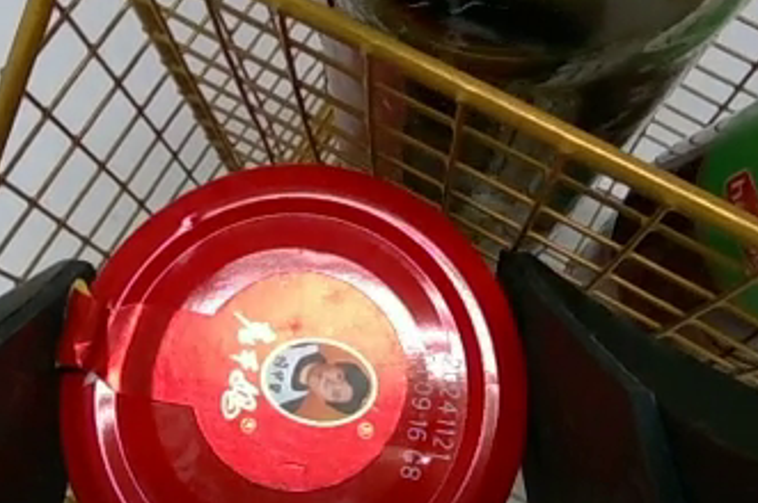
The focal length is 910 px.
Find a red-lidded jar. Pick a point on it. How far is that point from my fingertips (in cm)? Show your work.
Where the fingertips would meet: pixel (298, 276), depth ≈ 14.9 cm
Red-lidded jar: pixel (291, 394), depth ≈ 12.0 cm
Forward = object depth − fingertip depth = 12.0 − 14.9 = -2.9 cm
Right of the fingertips ≈ 0.0 cm
Down from the fingertips ≈ 1.2 cm
Distance = √(forward² + right² + down²) = √((-2.9)² + 0.0² + 1.2²) = 3.1 cm
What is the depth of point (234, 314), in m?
0.123
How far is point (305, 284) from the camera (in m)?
0.123
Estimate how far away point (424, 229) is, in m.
0.125
